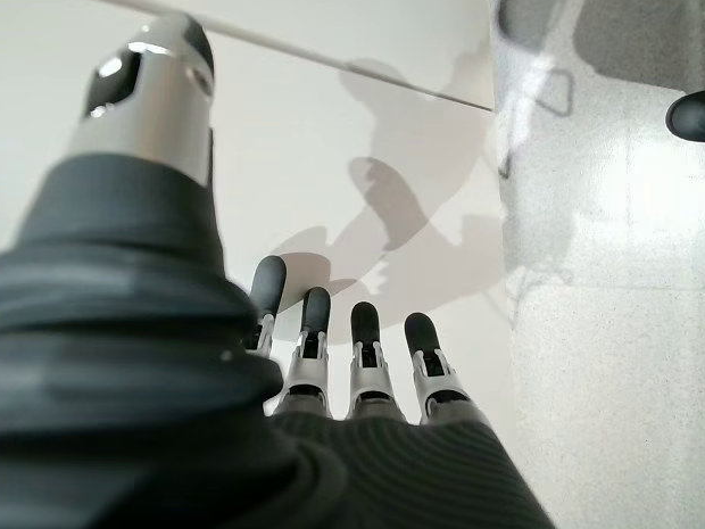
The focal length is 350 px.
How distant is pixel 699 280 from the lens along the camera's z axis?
1.922ft

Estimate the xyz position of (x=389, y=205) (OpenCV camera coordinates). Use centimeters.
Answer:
(2.9, -4.7, 28.2)

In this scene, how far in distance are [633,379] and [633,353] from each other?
0.156 ft

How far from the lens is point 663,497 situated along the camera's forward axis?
697mm

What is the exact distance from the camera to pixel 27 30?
9.3 centimetres

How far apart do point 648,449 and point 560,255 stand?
1.201ft

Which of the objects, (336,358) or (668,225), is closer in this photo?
(336,358)

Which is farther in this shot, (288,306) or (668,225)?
(668,225)

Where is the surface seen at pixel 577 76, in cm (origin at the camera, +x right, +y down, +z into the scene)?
(33.8, -28.6, 56.8)

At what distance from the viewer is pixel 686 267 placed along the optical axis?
1.930ft

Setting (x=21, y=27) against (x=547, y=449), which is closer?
(x=21, y=27)

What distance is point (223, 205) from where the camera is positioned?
149 millimetres

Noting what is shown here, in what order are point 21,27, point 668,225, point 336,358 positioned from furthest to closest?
point 668,225, point 336,358, point 21,27

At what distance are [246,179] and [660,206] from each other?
657 mm

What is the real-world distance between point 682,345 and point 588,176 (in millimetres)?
299

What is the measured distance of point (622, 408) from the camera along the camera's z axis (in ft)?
2.248

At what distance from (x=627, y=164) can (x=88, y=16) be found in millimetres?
688

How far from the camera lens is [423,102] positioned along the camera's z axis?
33.2cm

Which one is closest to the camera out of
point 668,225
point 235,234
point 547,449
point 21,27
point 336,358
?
point 21,27

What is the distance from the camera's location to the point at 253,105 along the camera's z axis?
16.1cm

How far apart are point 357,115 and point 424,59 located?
142mm

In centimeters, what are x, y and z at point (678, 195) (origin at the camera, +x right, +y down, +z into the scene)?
(47.0, -10.3, 56.5)

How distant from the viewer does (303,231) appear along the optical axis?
0.194 metres
